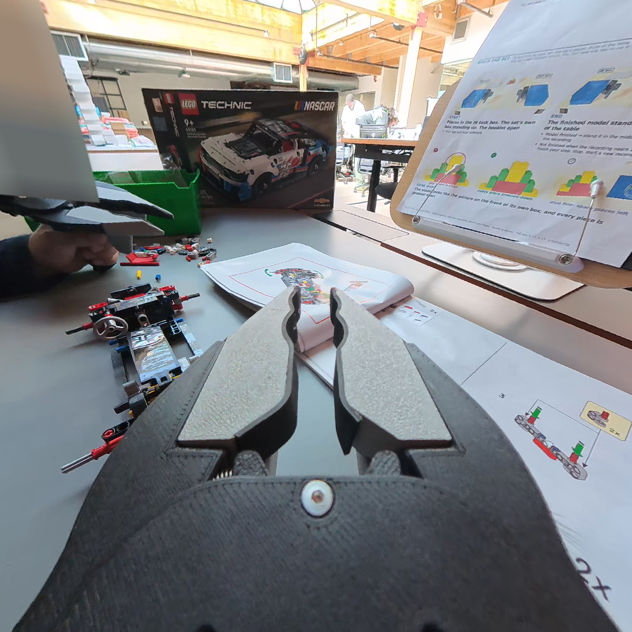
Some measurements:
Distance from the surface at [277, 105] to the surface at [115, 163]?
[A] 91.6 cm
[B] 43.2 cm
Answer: [A] 91.6 cm
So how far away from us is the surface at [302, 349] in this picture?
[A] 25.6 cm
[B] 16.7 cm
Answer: [A] 25.6 cm
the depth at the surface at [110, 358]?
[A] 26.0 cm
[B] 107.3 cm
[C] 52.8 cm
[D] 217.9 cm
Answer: [A] 26.0 cm
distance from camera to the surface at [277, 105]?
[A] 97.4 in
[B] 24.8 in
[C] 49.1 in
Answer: [B] 24.8 in
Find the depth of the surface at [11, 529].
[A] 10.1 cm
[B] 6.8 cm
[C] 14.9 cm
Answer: [C] 14.9 cm
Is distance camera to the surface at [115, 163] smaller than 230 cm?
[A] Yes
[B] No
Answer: [A] Yes
